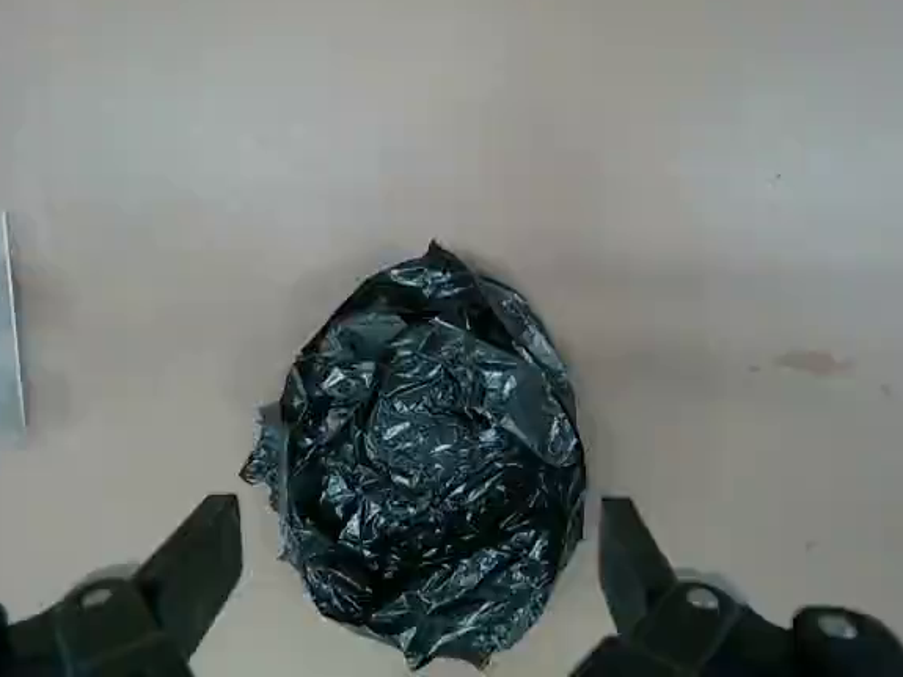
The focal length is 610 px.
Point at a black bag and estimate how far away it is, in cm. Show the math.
Position in the image: (416, 456)
Endpoints: (337, 620), (526, 303)
Apparent span = √((526 - 337)² + (620 - 303)²) = 369 px
Real span ≈ 36.0 cm
Distance = focal length × real span / apparent span = 610 × 36.0 / 369 = 59.5 cm
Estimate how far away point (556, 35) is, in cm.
56.2
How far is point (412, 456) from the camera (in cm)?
62.1
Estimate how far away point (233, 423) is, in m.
0.628
